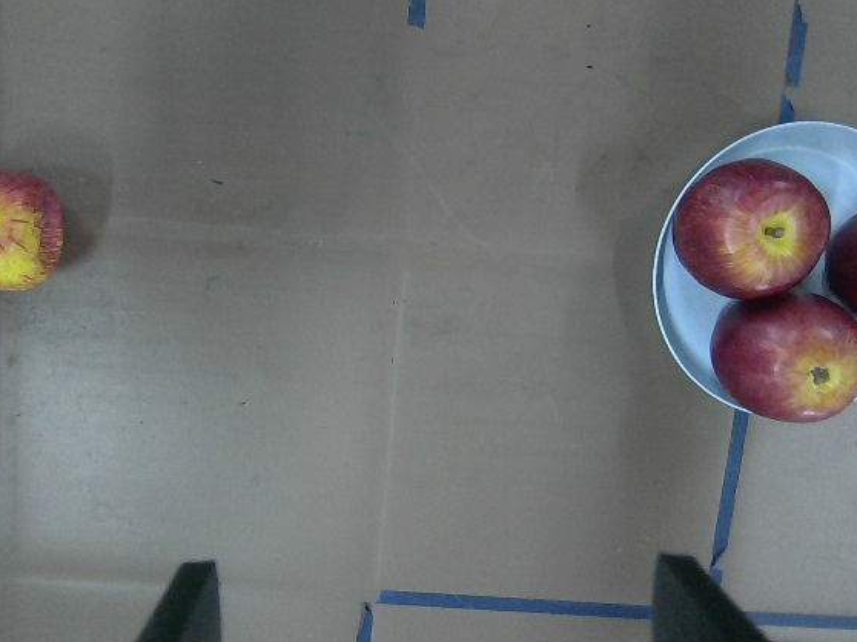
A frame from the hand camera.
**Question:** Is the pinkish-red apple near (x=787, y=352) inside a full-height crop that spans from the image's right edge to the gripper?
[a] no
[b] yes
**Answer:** b

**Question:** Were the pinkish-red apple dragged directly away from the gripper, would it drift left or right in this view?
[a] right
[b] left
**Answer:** a

